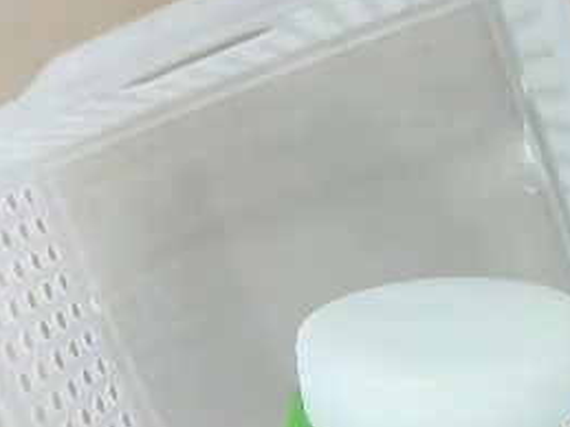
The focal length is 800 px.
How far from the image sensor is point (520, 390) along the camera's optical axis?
0.112 m

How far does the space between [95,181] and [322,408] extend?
20.0 cm

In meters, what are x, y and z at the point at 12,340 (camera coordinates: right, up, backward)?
(-0.095, -0.043, -0.262)

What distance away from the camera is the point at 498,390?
11.2cm

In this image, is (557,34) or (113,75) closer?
(557,34)

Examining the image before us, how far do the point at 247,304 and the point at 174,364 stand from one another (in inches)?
1.60

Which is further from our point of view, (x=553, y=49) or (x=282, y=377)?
(x=282, y=377)

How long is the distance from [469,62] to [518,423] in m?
0.179

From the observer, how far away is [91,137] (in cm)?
29.4

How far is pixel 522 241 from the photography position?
0.908 feet

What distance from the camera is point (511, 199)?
0.901ft

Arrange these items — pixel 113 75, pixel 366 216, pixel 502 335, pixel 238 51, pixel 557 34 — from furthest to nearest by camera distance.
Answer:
pixel 366 216 > pixel 238 51 > pixel 113 75 > pixel 557 34 > pixel 502 335

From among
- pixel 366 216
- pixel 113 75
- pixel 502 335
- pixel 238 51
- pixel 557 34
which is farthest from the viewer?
pixel 366 216

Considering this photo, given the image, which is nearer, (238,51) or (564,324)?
(564,324)

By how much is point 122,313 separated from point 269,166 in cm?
8.5

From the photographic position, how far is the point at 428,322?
0.425 ft

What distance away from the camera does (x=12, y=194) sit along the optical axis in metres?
0.286

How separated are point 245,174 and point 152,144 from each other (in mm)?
37

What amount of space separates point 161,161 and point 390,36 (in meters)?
0.096

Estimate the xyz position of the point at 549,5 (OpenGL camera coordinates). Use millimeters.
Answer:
(68, 55, -195)

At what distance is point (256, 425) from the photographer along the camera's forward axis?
31.2 cm

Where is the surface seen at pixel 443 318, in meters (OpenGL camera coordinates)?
(0.026, -0.017, -0.130)

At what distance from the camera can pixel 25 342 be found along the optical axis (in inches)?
10.55
